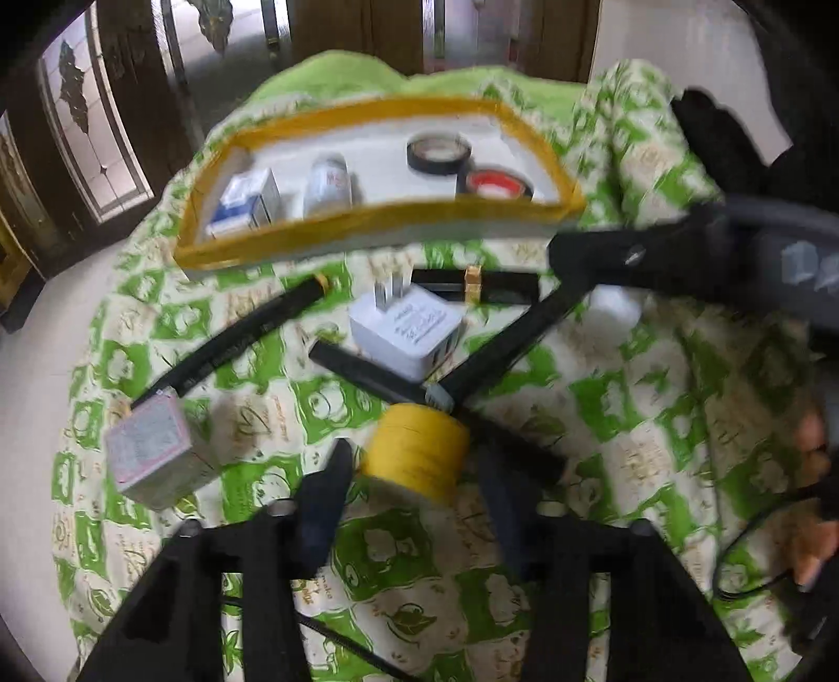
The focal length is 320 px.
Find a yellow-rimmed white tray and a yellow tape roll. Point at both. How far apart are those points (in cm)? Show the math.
Yellow-rimmed white tray: pixel (400, 204), depth ≈ 17.0 cm
Yellow tape roll: pixel (418, 448), depth ≈ 11.4 cm
Offset across the image ≈ 12.2 cm
Depth offset = 17.0 − 11.4 = 5.6 cm
Straight-line distance = √(offset across the image² + depth offset²) = √(12.2² + 5.6²) = 13.4 cm
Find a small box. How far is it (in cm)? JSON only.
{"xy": [249, 204], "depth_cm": 17.9}
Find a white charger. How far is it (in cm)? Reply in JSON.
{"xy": [406, 328], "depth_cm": 15.3}
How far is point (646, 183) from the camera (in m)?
0.15
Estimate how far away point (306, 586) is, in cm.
10.6
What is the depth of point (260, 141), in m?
0.25
